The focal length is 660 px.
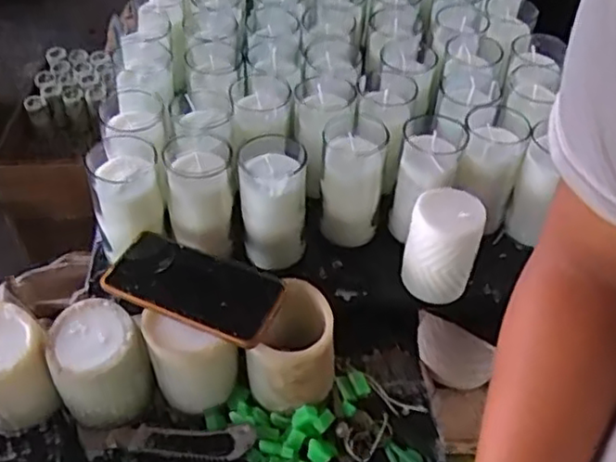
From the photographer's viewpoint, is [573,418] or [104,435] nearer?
[573,418]

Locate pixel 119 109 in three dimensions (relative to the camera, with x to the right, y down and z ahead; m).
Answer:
(-0.200, -0.128, 0.701)

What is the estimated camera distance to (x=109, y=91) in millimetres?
1459

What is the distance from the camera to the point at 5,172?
1.29 metres

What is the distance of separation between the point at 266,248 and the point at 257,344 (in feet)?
0.46

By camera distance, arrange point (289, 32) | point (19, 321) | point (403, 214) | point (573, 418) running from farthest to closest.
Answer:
point (289, 32) → point (403, 214) → point (19, 321) → point (573, 418)

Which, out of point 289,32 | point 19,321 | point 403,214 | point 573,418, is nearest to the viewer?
point 573,418

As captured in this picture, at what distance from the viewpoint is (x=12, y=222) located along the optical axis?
55.12 inches

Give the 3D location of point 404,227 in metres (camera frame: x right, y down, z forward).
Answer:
(0.104, -0.004, 0.714)

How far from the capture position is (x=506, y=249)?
736 mm

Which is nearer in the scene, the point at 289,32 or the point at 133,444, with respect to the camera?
the point at 133,444

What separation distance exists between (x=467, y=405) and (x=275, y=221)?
536 mm

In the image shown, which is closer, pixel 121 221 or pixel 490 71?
pixel 121 221

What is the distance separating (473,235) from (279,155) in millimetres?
206

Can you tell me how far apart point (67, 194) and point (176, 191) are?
850mm

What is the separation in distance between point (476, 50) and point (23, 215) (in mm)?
994

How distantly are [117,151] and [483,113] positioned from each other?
383mm

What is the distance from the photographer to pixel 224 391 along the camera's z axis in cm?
62.0

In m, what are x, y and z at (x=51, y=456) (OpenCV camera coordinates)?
(-0.238, 0.210, 0.614)

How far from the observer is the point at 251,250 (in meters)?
0.70

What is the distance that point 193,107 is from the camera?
709 millimetres

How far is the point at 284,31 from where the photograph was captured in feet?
2.63

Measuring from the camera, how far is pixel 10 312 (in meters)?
0.59
